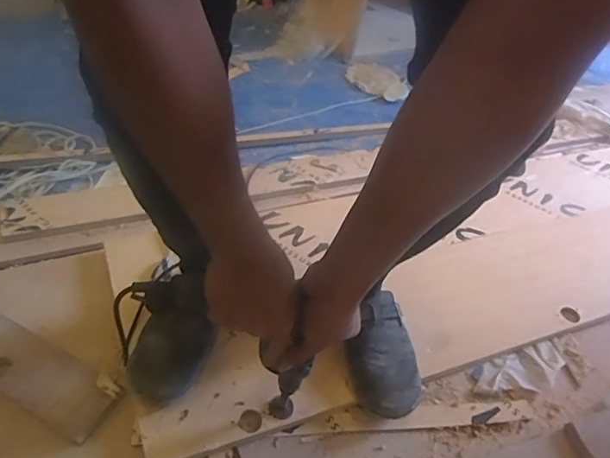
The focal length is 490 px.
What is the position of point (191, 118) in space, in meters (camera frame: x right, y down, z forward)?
(-0.077, -0.074, 0.333)

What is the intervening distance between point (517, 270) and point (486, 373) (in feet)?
0.90

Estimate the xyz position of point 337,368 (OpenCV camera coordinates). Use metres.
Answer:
(0.051, 0.220, 0.774)

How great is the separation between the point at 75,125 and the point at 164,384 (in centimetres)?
92.3

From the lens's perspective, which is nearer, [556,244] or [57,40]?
[556,244]

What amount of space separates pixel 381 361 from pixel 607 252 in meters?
0.64

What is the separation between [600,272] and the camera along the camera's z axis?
1.03m

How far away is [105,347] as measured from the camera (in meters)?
0.76

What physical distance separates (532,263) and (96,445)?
2.866 feet

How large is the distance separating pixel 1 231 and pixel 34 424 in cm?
41.5

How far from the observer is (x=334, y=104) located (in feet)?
5.14

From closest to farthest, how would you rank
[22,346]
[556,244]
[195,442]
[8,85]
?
[195,442] < [22,346] < [556,244] < [8,85]

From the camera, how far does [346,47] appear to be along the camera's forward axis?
1717mm

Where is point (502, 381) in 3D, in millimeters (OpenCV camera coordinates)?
(327, 253, 828)

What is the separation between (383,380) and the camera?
73.1 centimetres

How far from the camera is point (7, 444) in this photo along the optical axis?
2.064 ft

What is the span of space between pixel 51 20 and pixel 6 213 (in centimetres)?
104.3

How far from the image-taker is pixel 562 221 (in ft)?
3.75

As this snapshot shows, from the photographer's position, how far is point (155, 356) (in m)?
0.69

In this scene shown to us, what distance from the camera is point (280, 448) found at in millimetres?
691

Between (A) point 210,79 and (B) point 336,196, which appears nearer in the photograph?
(A) point 210,79

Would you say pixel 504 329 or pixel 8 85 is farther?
pixel 8 85

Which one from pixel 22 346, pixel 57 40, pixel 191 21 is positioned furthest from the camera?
pixel 57 40
